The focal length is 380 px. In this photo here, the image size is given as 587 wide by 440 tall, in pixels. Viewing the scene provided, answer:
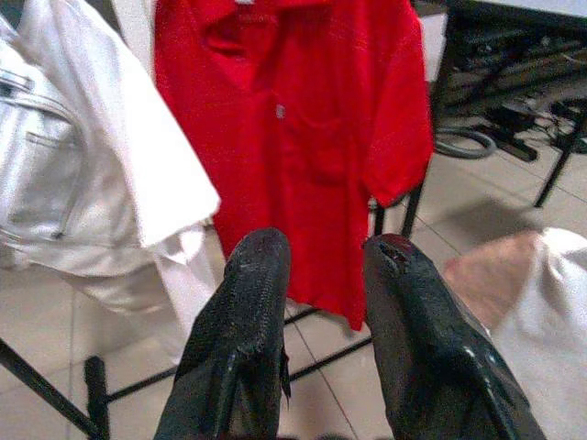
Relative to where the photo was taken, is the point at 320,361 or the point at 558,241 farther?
the point at 320,361

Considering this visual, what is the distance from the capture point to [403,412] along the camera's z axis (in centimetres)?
6.8

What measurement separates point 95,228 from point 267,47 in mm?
281

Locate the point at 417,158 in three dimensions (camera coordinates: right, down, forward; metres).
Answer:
(0.154, -0.077, 0.466)

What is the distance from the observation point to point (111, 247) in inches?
16.54

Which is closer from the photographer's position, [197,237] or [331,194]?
[197,237]

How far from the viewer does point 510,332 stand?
0.357 meters

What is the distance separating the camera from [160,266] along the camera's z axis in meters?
0.393

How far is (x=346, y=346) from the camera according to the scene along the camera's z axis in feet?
2.844

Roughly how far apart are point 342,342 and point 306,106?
0.592 metres

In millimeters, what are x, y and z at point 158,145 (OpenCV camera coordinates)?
(-124, -67, 338)

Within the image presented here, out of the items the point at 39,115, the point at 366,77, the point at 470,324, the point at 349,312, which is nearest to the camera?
the point at 470,324

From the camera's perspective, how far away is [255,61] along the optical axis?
18.18 inches

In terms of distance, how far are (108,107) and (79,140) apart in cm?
4.0

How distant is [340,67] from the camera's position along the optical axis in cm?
42.7

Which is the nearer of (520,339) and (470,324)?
(470,324)

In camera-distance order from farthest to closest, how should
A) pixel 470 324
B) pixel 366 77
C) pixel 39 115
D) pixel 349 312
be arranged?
pixel 349 312 → pixel 366 77 → pixel 39 115 → pixel 470 324

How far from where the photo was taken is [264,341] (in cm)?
6.2

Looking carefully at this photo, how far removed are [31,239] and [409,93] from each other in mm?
415

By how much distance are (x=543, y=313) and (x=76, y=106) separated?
0.444 meters

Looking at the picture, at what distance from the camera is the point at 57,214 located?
1.139ft

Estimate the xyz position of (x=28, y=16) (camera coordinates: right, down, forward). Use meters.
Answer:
(-0.211, -0.161, 0.296)

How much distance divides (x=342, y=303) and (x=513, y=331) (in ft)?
1.536
